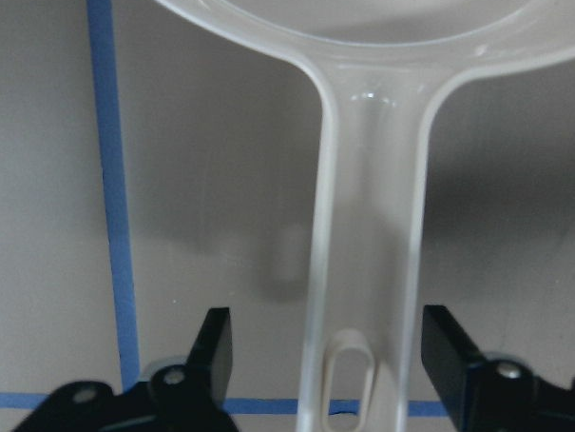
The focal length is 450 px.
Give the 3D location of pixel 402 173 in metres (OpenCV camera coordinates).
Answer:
(0.047, -0.017, 0.179)

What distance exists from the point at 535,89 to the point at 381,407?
0.489ft

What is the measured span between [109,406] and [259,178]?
0.12 meters

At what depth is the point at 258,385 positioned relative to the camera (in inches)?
9.08

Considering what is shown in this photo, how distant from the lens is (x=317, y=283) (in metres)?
0.18

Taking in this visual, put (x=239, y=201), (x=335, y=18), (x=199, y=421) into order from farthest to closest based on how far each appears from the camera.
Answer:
1. (x=239, y=201)
2. (x=335, y=18)
3. (x=199, y=421)

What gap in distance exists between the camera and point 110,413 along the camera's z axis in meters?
0.09

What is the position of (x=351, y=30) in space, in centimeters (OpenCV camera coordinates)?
(2.6, -7.5, 17.9)

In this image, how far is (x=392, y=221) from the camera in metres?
0.18

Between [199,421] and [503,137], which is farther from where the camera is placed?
[503,137]

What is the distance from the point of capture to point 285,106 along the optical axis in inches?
7.52

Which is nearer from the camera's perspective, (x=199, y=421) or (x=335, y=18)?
(x=199, y=421)

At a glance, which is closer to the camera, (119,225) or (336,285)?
(336,285)

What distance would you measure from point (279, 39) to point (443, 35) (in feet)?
0.22

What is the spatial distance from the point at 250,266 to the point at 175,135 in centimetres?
6.9

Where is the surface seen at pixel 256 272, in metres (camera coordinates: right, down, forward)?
(-0.015, 0.027, 0.213)

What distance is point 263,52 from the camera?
0.18 meters

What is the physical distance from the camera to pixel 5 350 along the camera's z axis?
22.4cm

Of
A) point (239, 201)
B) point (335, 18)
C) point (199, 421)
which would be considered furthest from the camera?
point (239, 201)

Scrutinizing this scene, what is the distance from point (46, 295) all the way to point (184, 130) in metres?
0.11

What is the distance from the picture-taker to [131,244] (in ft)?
0.68

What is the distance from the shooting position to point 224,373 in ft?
0.41

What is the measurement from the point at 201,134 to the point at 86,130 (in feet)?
0.16
